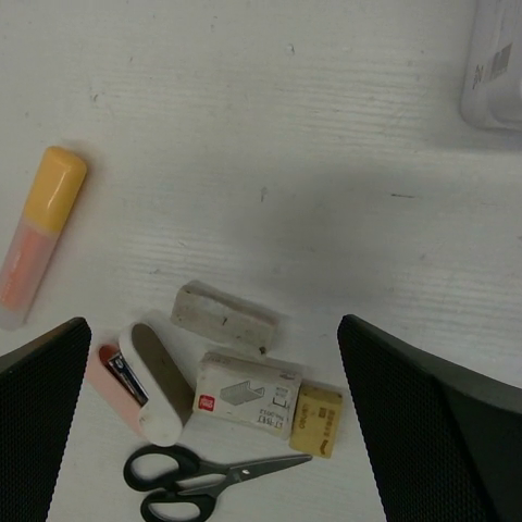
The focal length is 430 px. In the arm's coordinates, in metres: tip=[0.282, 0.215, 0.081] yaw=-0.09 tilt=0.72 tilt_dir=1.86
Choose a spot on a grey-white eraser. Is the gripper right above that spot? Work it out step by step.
Grey-white eraser: pixel (225, 318)
Going straight down, the gripper lands at: (259, 272)
Offset right in the image ≈ -0.015 m
Offset up in the image ≈ -0.022 m
Image right, in the arm's axes = (cos(yaw), sin(yaw)) = (cos(-0.09), sin(-0.09)) = (0.996, -0.090)
Image up, in the arm's axes = (-sin(yaw), cos(yaw)) = (0.090, 0.996)
Move = offset right × image right + offset up × image up = -0.015 × (0.996, -0.090) + (-0.022) × (0.090, 0.996) = (-0.017, -0.021) m
New position = tip + move = (0.282, 0.215) + (-0.017, -0.021) = (0.265, 0.194) m
Distance to move = √((-0.017)² + (-0.021)²) = 0.027 m
Lined up (within 0.02 m)? 0.027 ≥ 0.02, so no
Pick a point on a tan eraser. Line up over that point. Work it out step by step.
Tan eraser: pixel (317, 417)
Going straight down, the gripper lands at: (259, 272)
Offset right in the image ≈ 0.033 m
Offset up in the image ≈ -0.069 m
Image right, in the arm's axes = (cos(yaw), sin(yaw)) = (cos(-0.09), sin(-0.09)) = (0.996, -0.090)
Image up, in the arm's axes = (-sin(yaw), cos(yaw)) = (0.090, 0.996)
Move = offset right × image right + offset up × image up = 0.033 × (0.996, -0.090) + (-0.069) × (0.090, 0.996) = (0.027, -0.072) m
New position = tip + move = (0.282, 0.215) + (0.027, -0.072) = (0.309, 0.143) m
Distance to move = √(0.027² + (-0.072)²) = 0.077 m
Already lined up (within 0.02 m)? 0.077 ≥ 0.02, so no
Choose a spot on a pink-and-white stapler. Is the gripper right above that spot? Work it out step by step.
Pink-and-white stapler: pixel (137, 381)
Going straight down, the gripper lands at: (259, 272)
Offset right in the image ≈ -0.061 m
Offset up in the image ≈ -0.060 m
Image right, in the arm's axes = (cos(yaw), sin(yaw)) = (cos(-0.09), sin(-0.09)) = (0.996, -0.090)
Image up, in the arm's axes = (-sin(yaw), cos(yaw)) = (0.090, 0.996)
Move = offset right × image right + offset up × image up = -0.061 × (0.996, -0.090) + (-0.060) × (0.090, 0.996) = (-0.066, -0.054) m
New position = tip + move = (0.282, 0.215) + (-0.066, -0.054) = (0.216, 0.161) m
Distance to move = √((-0.066)² + (-0.054)²) = 0.085 m
Lined up (within 0.02 m)? 0.085 ≥ 0.02, so no
